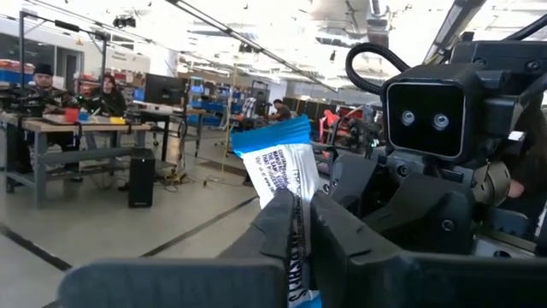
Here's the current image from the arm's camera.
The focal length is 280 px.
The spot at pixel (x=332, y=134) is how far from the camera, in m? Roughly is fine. 2.68m
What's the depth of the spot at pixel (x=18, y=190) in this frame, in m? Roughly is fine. 3.07m
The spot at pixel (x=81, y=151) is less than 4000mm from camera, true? yes
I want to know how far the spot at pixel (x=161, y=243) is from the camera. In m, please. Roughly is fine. 2.57m
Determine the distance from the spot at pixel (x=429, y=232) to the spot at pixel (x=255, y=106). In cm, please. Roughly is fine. 588cm
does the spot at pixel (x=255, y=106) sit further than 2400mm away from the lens yes
